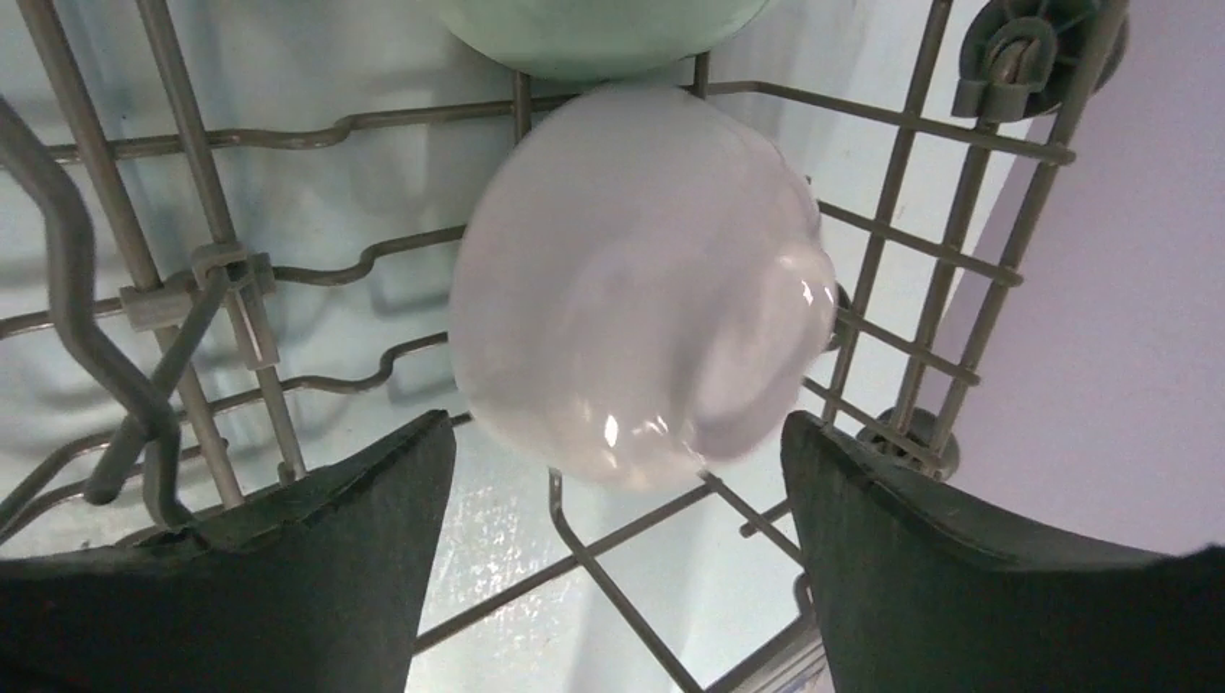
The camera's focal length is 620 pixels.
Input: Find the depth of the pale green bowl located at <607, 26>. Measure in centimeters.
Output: Its depth is about 12.2 centimeters.
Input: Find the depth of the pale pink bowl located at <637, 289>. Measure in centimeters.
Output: Its depth is about 12.8 centimeters.
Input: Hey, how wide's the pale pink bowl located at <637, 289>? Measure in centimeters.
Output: The pale pink bowl located at <637, 289>: about 9.4 centimeters.
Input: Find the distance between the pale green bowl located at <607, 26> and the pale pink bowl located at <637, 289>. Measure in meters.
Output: They're about 0.052 meters apart.
